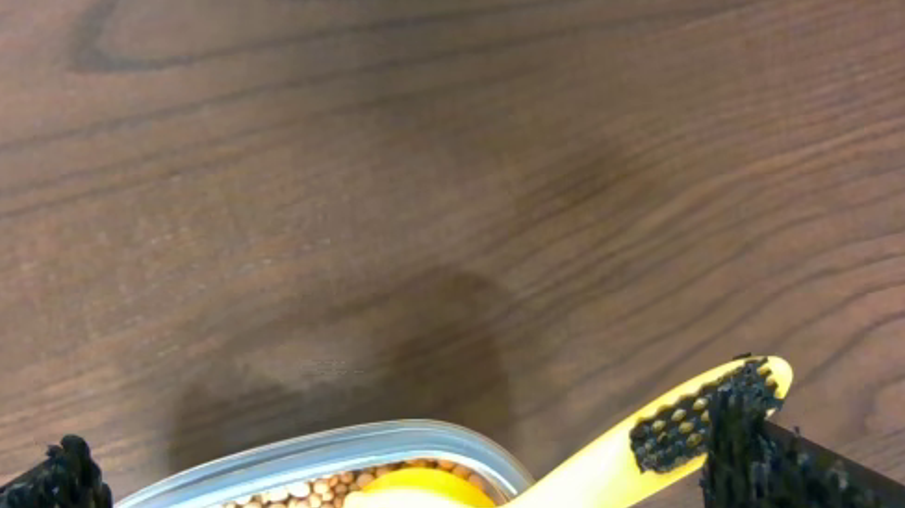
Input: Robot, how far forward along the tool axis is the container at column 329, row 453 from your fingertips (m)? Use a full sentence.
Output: The axial distance from the jaws to the container at column 329, row 453 is 0.073 meters.
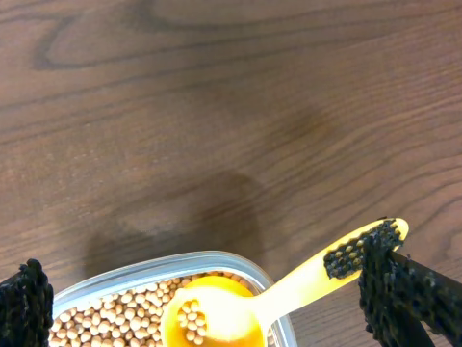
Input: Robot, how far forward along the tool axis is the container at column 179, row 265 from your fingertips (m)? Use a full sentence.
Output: The axial distance from the jaws to the container at column 179, row 265 is 0.073 meters.
